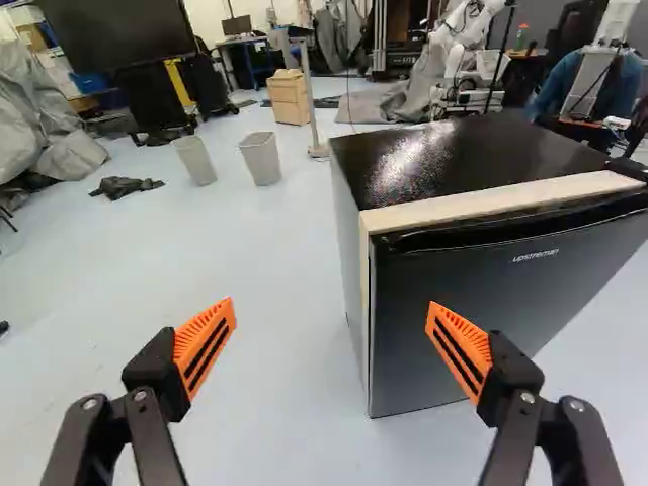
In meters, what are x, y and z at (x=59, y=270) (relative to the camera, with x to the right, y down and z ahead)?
(-1.856, 0.121, 1.573)

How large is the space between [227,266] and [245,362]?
0.647 meters

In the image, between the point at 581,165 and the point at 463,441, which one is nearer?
the point at 581,165

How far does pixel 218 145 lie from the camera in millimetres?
3250

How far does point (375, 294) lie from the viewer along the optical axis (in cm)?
35.8

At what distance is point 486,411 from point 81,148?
182.98 inches

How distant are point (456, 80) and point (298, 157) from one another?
1623mm

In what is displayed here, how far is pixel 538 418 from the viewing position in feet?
0.313

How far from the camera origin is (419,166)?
435 millimetres

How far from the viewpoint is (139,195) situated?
2.306 meters

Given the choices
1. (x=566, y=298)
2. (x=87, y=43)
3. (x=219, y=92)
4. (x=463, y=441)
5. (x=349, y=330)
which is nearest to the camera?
(x=566, y=298)

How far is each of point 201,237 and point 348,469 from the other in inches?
61.92

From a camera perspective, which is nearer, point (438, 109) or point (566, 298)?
point (566, 298)

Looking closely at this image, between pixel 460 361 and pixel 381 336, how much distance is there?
318mm

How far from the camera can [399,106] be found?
3533 millimetres

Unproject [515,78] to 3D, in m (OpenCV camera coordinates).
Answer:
(1.673, -1.614, 2.192)

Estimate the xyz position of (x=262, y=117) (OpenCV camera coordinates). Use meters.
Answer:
(-1.231, -2.304, 4.113)

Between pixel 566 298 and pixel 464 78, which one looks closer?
pixel 566 298

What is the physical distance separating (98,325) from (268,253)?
36.29 inches

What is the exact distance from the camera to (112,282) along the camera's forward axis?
1435mm

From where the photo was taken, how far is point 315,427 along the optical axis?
803mm

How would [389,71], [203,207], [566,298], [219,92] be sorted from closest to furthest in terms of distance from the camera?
[566,298] → [203,207] → [219,92] → [389,71]

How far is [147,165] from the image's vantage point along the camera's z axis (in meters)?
2.931
